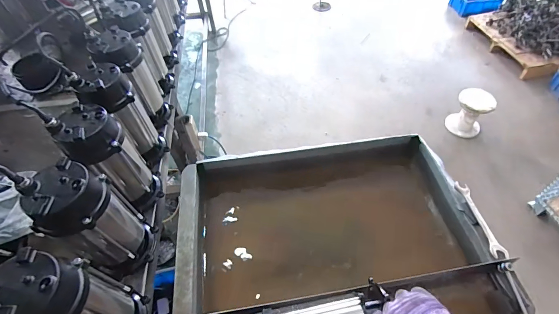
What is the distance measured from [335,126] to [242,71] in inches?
37.10

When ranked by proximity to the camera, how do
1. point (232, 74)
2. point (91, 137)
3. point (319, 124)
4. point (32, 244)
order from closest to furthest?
point (91, 137), point (32, 244), point (319, 124), point (232, 74)

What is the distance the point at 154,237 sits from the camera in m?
0.773

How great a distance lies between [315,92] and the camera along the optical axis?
2.380 meters

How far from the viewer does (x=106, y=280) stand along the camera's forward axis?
2.023ft

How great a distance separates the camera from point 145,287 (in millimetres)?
713

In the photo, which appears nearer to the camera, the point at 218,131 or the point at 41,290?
the point at 41,290

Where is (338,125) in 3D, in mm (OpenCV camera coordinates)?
(407, -214, 2067)

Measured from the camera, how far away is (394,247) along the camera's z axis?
102.2 centimetres

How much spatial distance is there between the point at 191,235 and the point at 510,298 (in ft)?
2.429

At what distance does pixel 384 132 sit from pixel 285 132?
639 millimetres

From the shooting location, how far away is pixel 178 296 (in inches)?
27.34

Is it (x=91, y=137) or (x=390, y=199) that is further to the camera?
(x=390, y=199)

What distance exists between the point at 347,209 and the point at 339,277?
247 millimetres

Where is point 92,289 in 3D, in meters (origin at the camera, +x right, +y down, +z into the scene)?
(-0.338, 0.240, 0.563)

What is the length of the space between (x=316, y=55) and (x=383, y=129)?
1.101 m

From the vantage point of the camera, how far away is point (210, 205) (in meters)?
0.924

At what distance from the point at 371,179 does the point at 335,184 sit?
123mm

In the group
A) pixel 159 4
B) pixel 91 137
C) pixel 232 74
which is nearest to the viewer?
pixel 91 137

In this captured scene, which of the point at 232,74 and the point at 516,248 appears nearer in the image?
the point at 516,248

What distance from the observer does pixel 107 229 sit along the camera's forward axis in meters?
0.657

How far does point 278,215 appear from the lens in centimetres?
98.7

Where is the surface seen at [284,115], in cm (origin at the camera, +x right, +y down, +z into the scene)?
(3.9, -29.2, 218.5)
